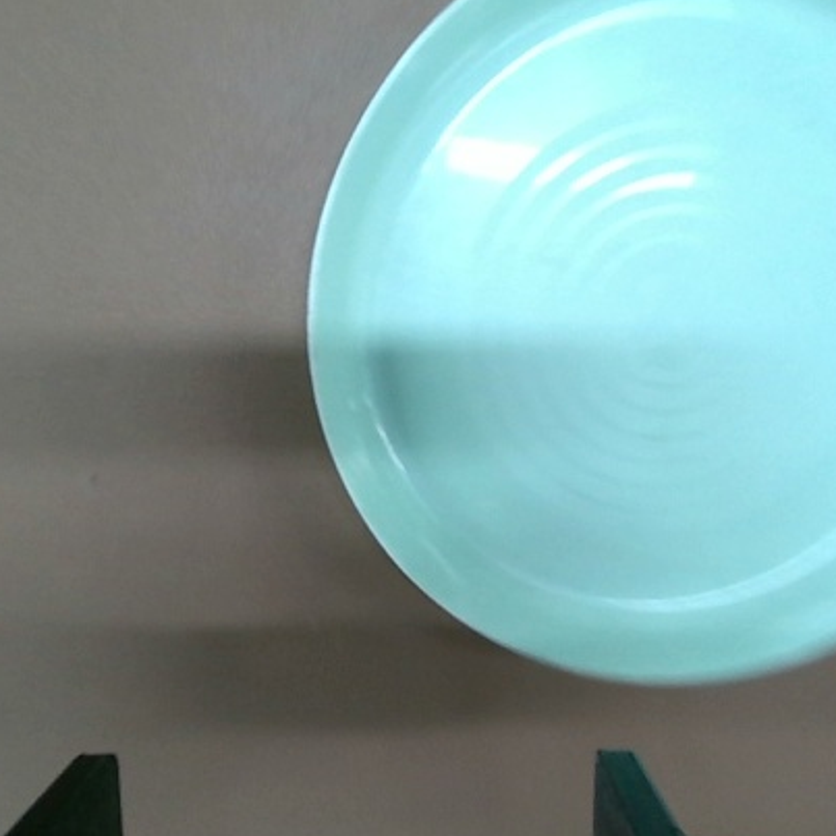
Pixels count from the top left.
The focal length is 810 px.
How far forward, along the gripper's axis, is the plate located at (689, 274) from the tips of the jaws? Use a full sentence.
The remaining forward travel before the fingers are even with the plate located at (689, 274) is 46 mm.
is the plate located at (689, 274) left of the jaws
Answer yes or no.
no
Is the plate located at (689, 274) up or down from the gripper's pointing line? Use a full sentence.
In the tool frame, the vertical direction toward the plate located at (689, 274) is up.
